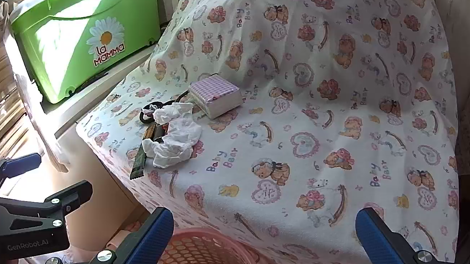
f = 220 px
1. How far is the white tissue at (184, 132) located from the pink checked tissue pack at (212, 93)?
roughly 70 mm
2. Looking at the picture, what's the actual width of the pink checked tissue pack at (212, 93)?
roughly 57 mm
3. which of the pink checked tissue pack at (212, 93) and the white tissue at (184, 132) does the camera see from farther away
the pink checked tissue pack
